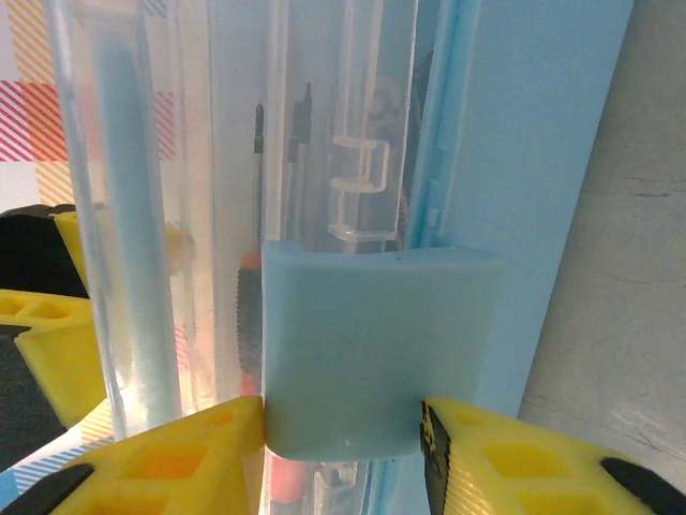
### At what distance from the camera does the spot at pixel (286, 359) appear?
3.3 in

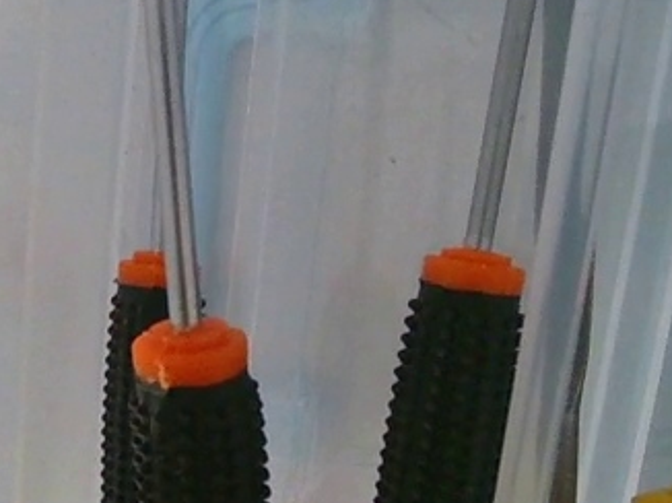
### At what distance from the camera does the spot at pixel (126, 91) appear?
9.1 in

